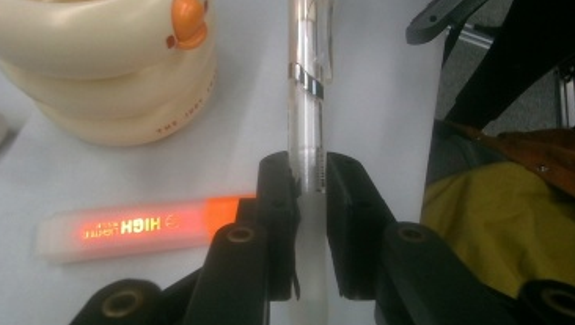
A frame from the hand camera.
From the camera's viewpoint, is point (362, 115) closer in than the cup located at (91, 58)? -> No.
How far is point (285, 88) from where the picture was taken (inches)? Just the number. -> 9.0
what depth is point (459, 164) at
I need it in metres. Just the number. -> 0.335
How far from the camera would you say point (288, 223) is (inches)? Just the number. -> 3.0
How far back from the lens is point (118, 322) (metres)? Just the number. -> 0.052
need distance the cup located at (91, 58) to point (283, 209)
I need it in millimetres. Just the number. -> 95
